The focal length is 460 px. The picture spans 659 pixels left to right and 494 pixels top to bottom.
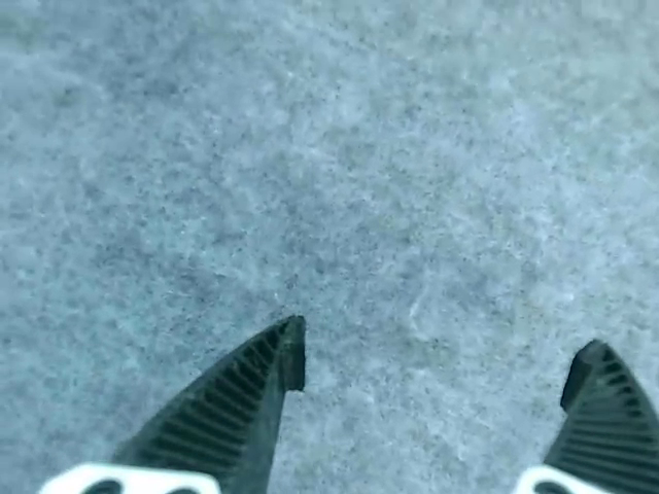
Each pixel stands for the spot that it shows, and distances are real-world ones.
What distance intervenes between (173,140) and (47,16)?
59 millimetres

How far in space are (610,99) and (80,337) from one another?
17.9 centimetres

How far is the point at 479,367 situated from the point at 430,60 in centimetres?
9.8

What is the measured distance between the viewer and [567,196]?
14.5 cm

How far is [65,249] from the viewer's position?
0.449ft

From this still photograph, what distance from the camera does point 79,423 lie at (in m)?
0.129

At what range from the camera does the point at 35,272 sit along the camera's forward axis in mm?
135

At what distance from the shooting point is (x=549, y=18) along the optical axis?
0.510 feet

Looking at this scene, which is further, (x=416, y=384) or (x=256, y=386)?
(x=416, y=384)

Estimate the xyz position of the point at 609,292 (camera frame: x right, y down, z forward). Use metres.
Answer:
(0.081, 0.014, 0.141)

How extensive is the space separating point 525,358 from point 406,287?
0.041m

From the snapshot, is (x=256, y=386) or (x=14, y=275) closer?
(x=256, y=386)

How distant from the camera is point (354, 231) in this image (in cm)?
14.1

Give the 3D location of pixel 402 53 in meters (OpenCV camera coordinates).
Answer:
(0.020, -0.063, 0.151)

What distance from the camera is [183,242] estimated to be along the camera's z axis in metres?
0.139

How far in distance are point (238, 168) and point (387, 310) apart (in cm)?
6.3

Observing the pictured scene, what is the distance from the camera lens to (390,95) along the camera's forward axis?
0.485ft

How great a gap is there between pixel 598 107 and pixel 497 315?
0.076 metres

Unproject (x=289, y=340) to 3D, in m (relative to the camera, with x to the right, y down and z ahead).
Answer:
(-0.012, 0.022, 0.112)

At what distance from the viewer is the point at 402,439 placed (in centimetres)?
13.4
